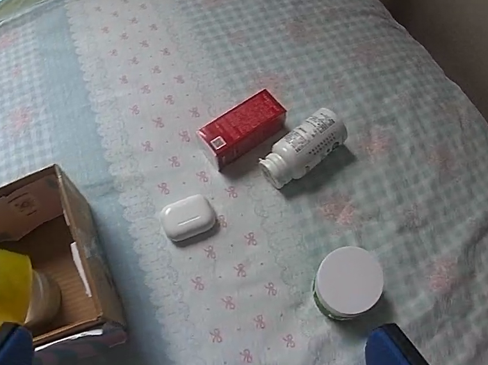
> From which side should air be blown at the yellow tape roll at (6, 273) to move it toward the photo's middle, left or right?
Left.
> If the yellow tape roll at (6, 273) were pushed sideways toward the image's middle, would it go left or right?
Right.
